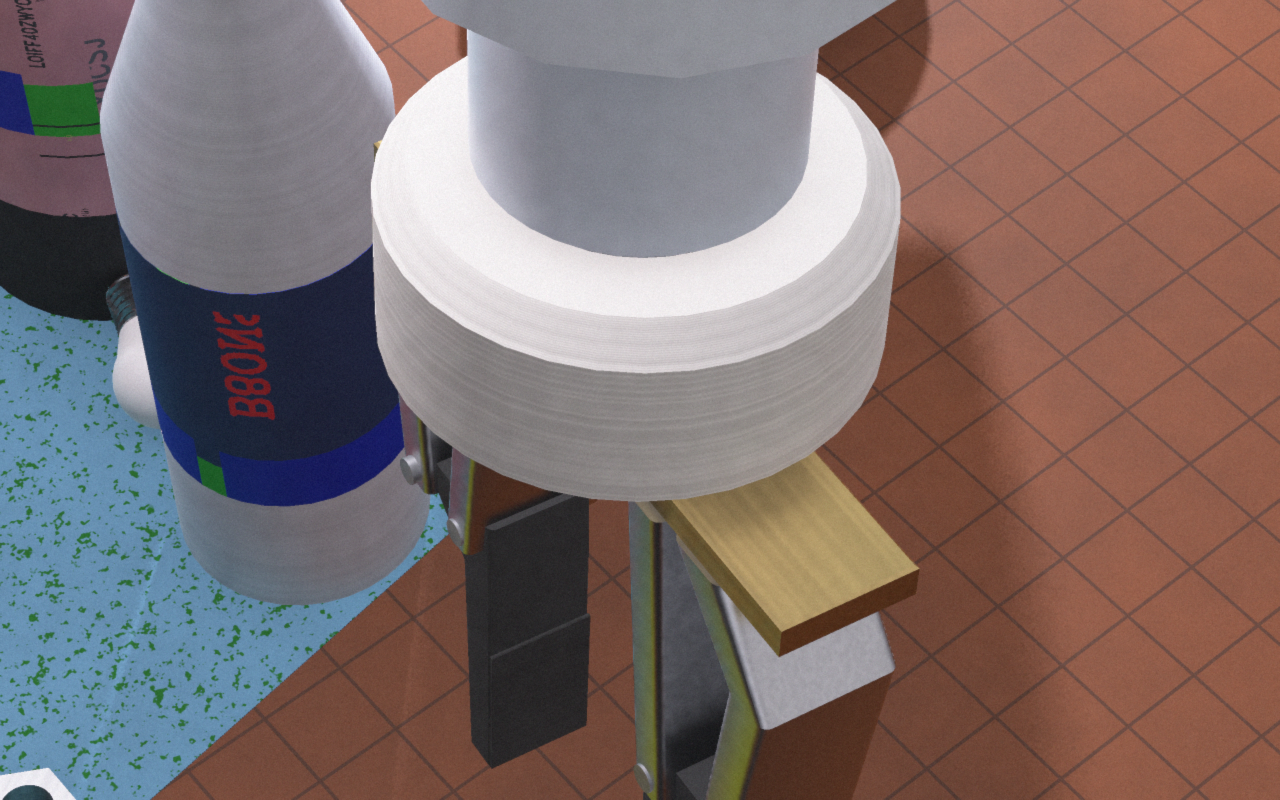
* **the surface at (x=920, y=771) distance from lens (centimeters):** 71.8
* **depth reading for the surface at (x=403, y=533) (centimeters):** 74.5
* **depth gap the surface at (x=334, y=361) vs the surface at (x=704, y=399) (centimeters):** 27.8
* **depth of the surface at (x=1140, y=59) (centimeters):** 85.0
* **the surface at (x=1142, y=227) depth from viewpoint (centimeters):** 81.4
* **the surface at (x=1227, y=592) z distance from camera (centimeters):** 74.7
